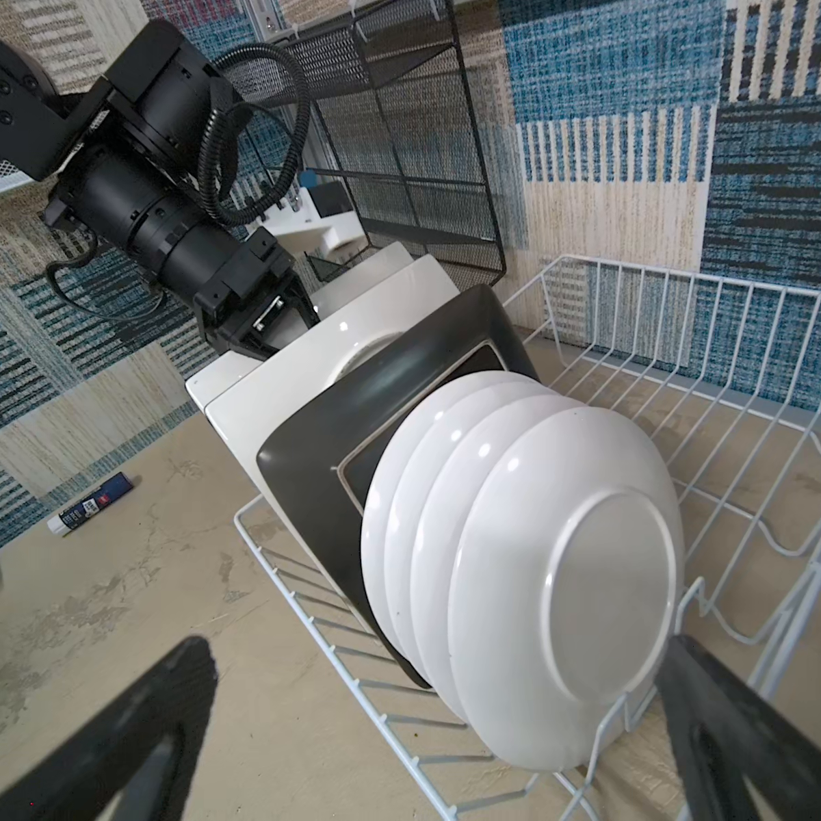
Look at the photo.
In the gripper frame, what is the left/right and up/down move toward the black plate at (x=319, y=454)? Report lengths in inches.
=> left by 2.6 and down by 2.3
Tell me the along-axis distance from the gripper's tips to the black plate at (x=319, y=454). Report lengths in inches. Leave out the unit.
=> 6.7
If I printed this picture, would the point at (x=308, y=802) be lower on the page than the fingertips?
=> yes
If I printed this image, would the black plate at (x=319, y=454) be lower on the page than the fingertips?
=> no
